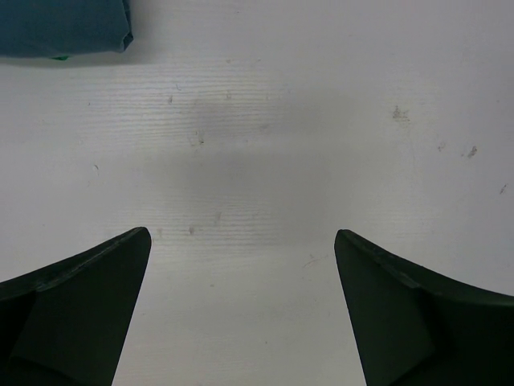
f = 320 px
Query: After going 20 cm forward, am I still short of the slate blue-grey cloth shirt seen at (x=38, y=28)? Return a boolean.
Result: False
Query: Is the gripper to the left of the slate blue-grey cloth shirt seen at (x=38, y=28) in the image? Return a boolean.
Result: False
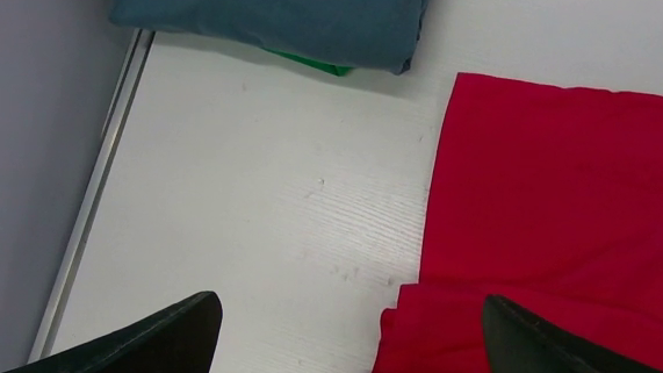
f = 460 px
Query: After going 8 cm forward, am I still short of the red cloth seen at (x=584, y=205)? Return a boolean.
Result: True
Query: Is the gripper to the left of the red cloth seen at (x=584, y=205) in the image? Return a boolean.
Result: True
